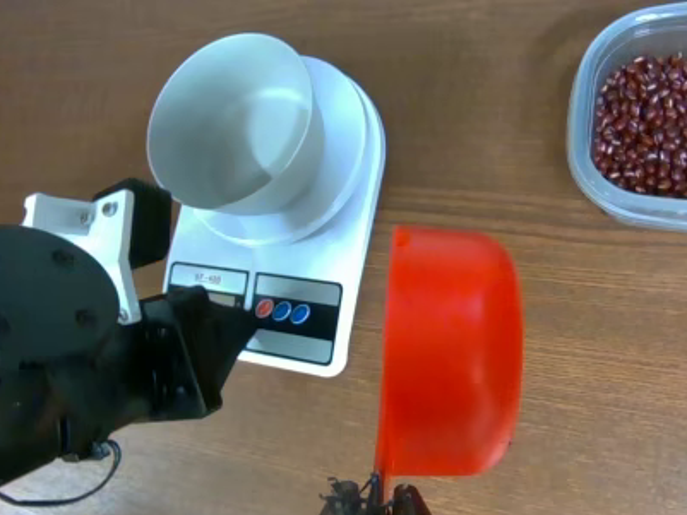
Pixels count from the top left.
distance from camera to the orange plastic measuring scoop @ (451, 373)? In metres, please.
Around 0.094 m
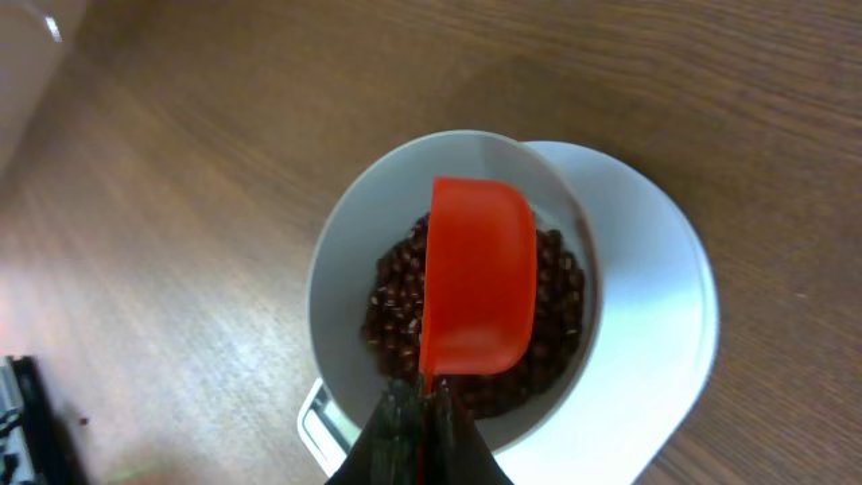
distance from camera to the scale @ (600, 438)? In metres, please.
Around 0.166 m
